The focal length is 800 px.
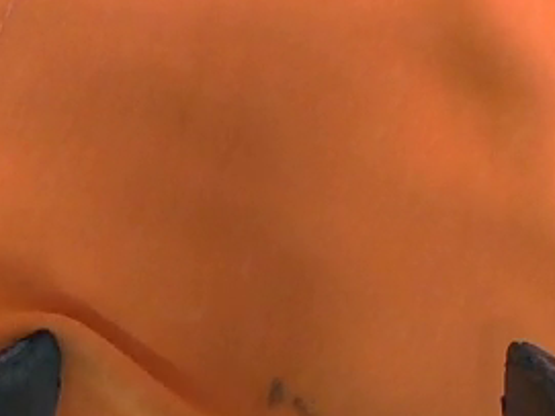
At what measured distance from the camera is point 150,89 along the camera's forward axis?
14.7 cm

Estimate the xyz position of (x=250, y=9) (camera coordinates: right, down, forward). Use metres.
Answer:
(-0.005, -0.035, 0.147)

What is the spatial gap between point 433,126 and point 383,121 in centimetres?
1.0

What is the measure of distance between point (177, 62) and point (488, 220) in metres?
0.069

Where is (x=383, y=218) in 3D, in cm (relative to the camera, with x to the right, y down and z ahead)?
(2.1, 0.2, 15.8)

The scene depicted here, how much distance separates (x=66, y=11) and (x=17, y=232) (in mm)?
40

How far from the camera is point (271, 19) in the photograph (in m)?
0.148

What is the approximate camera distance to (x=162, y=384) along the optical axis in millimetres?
156

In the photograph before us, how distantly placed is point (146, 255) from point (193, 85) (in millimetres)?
33

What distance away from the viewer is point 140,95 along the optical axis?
0.482 ft

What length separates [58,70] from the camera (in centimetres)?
14.4

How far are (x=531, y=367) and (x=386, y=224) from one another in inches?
1.69

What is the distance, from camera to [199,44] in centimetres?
14.7

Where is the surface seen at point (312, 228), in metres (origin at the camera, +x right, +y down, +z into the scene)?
(0.007, 0.004, 0.156)

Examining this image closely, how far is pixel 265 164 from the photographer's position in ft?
0.502

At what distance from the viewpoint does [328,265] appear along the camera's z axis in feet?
0.518

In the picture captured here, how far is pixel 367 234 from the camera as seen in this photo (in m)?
0.158

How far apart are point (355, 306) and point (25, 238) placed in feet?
0.210
